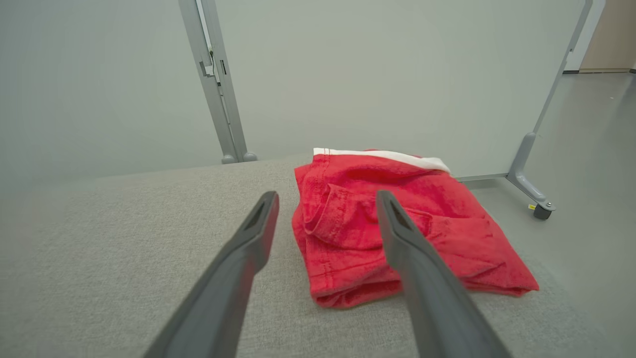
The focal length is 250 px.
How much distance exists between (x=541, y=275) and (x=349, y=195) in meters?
0.200

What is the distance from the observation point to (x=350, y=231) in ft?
0.615

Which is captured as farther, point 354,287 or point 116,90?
point 116,90

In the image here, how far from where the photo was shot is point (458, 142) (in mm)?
779

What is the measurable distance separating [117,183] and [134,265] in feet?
0.727

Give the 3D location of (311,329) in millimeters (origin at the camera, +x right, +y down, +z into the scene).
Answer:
(-5, 117, 187)

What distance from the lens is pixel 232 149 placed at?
721 mm

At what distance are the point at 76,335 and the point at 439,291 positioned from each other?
10.75 inches

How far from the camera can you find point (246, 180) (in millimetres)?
373

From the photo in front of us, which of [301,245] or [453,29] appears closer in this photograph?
[301,245]

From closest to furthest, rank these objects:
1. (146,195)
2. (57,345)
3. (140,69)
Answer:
(57,345)
(146,195)
(140,69)

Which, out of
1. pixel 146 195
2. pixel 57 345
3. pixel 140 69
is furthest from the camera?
pixel 140 69

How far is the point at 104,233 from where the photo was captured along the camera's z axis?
10.87 inches

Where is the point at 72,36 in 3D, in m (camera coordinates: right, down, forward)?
(-0.557, -0.319, 0.521)

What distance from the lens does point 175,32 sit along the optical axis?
549mm

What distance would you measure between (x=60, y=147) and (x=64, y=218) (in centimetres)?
52.7

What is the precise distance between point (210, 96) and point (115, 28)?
0.788 ft

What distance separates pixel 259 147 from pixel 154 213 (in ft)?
1.447

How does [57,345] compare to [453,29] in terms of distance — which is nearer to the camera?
[57,345]

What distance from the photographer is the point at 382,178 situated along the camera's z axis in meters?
0.229

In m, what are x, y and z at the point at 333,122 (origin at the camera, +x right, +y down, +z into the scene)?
(0.046, -0.159, 0.708)

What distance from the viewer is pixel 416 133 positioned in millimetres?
750

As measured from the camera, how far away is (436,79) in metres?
0.668
